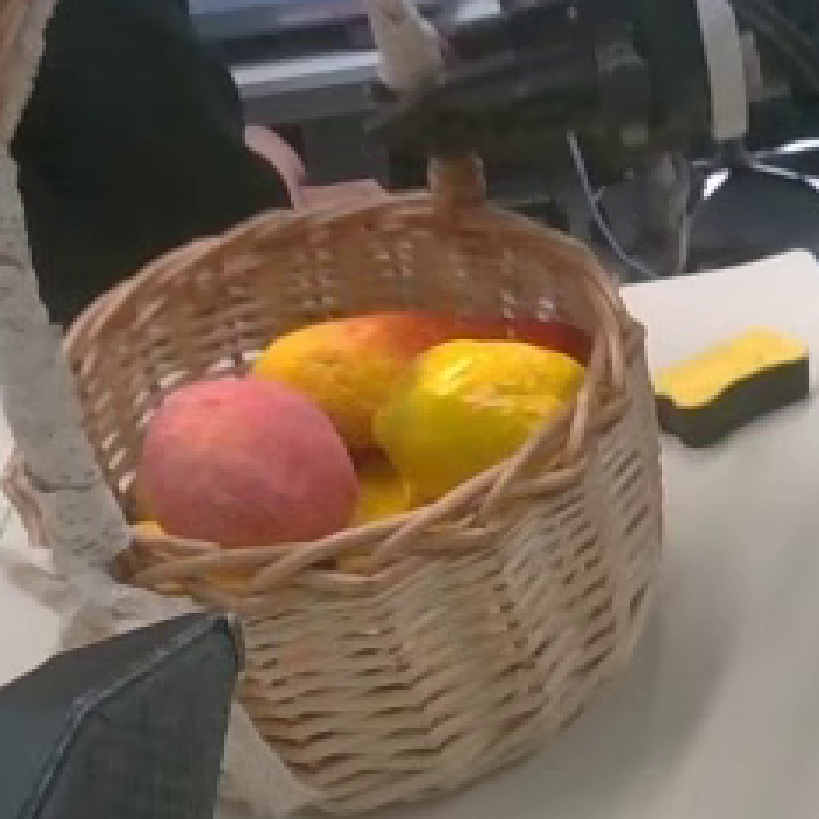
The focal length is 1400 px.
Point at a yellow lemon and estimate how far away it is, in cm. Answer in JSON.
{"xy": [474, 400], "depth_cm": 42.7}
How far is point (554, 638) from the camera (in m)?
0.40
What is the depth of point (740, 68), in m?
0.40
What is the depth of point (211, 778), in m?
0.10
